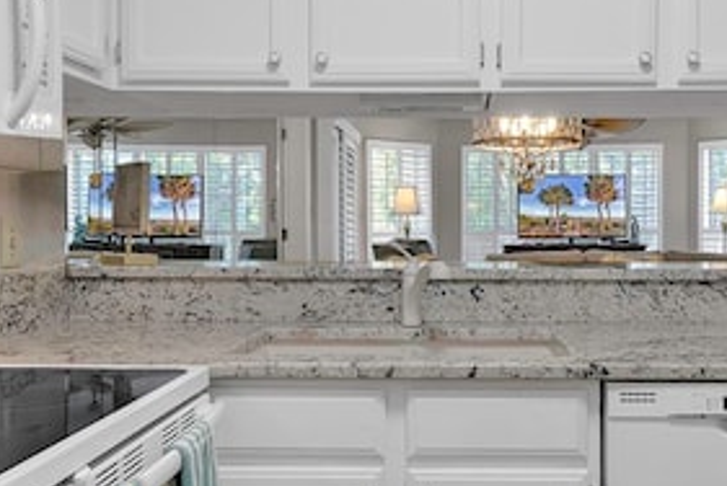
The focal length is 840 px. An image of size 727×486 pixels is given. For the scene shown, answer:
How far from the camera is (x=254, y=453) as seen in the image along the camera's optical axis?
172cm

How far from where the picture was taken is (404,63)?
6.67 feet

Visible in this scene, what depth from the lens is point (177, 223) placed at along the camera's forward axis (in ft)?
14.9

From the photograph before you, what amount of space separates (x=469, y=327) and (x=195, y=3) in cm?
108

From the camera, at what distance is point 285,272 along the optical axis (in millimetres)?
2329

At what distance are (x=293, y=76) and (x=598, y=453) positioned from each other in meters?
1.13

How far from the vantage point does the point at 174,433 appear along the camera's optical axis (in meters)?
1.47

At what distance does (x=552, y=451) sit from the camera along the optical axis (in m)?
1.66

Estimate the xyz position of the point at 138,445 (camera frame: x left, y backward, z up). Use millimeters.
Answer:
(338, -1321, -310)

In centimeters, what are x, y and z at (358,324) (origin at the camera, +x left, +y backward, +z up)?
(1, -230, -22)

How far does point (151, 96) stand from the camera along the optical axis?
222 cm

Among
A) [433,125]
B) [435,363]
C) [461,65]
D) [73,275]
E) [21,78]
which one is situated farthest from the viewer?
[433,125]

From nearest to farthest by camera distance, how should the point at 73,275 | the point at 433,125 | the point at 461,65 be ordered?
the point at 461,65 < the point at 73,275 < the point at 433,125

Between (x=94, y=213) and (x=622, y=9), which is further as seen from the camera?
(x=94, y=213)

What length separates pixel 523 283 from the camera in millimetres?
2274

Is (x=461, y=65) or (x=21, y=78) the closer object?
(x=21, y=78)

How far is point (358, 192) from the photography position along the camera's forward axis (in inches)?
255

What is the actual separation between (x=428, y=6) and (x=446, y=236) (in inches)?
246

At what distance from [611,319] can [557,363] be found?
0.64 meters

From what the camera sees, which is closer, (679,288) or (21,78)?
(21,78)

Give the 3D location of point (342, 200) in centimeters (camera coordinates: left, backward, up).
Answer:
(11, -526, 26)

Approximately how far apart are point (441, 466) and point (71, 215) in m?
1.47

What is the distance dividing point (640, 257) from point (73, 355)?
8.40 feet
